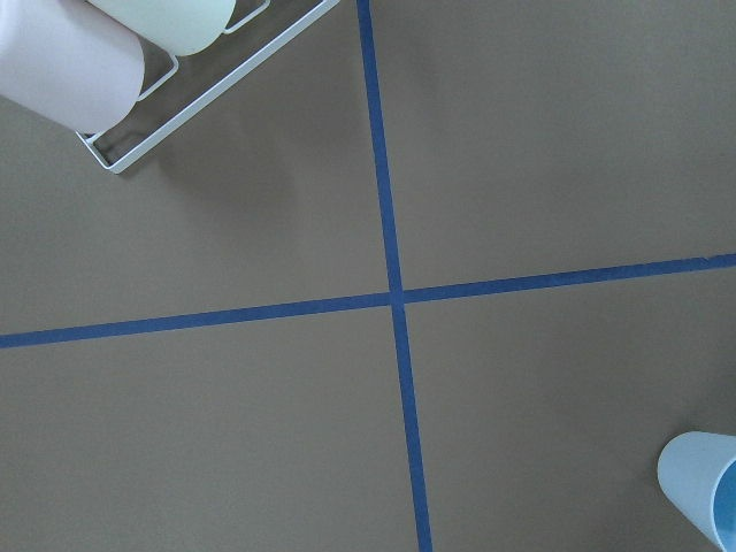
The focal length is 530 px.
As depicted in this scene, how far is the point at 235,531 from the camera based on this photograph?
40.2cm

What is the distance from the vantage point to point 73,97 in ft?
0.984

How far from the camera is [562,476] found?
1.306 feet

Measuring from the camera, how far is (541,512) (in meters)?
0.397

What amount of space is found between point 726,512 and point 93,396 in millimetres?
464

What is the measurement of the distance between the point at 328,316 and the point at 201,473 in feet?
0.499

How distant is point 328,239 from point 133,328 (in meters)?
0.164

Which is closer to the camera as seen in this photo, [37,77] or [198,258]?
[37,77]

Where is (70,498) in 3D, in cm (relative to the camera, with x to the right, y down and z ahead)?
(-22.7, 16.8, 40.6)

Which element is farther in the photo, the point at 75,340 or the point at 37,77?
the point at 75,340

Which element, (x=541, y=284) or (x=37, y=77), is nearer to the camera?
(x=37, y=77)

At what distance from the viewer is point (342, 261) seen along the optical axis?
0.409 metres

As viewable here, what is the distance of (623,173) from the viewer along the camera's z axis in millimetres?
407

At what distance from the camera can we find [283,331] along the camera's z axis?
0.408 meters

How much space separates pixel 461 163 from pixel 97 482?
370 mm

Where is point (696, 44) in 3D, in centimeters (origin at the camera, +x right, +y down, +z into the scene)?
(25.4, -18.1, 41.1)

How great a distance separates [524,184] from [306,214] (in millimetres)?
169

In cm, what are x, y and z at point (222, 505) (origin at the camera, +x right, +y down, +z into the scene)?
(-11.0, 17.2, 40.3)

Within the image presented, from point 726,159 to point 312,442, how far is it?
38.2cm

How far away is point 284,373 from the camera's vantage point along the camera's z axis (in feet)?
1.333

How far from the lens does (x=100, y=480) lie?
0.406 meters
